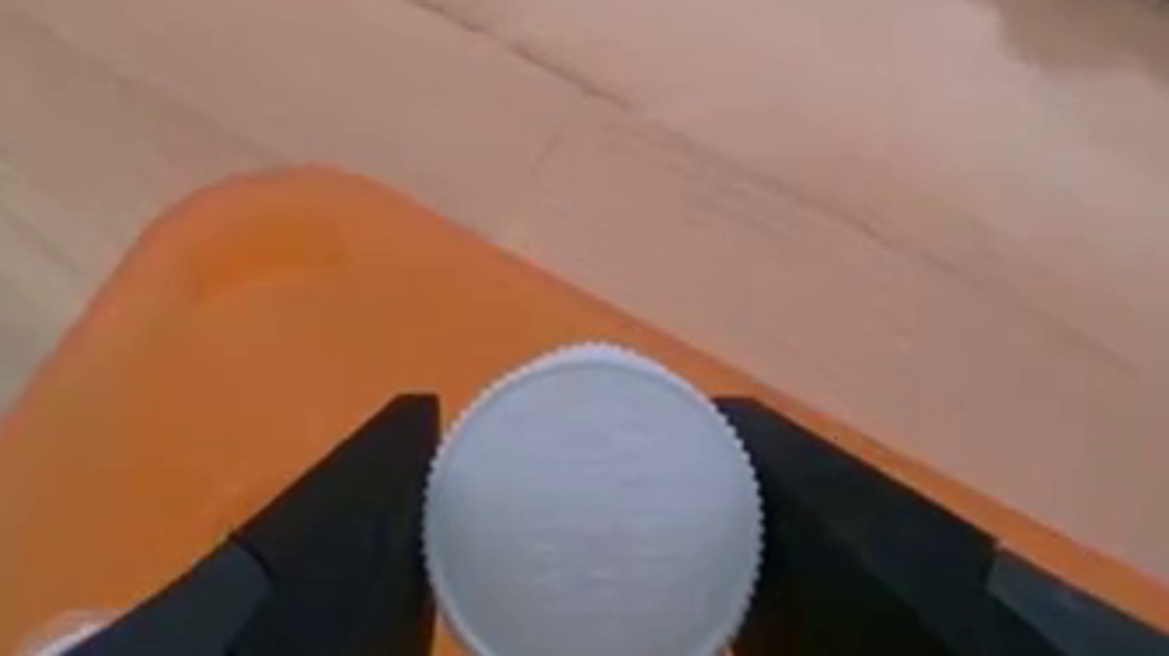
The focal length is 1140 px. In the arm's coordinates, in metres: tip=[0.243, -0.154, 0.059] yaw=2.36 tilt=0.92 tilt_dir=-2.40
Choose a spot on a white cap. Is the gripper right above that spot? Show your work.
White cap: at (598, 500)
Where the gripper would land: (573, 453)
Gap right in the image ≈ -0.002 m
Gap up in the image ≈ -0.013 m
Image right, in the arm's axes = (cos(yaw), sin(yaw)) = (cos(2.36), sin(2.36)) = (-0.710, 0.704)
Image up, in the arm's axes = (-sin(yaw), cos(yaw)) = (-0.704, -0.710)
Move = gap right * image right + gap up * image up = -0.002 * (-0.710, 0.704) + (-0.013) * (-0.704, -0.710) = (0.011, 0.008) m
Target = tip + move = (0.243, -0.154) + (0.011, 0.008) = (0.254, -0.146) m
Distance to move = sqrt(0.011^2 + 0.008^2) = 0.014 m
Lined up (within 0.02 m)? 0.014 < 0.02, so yes
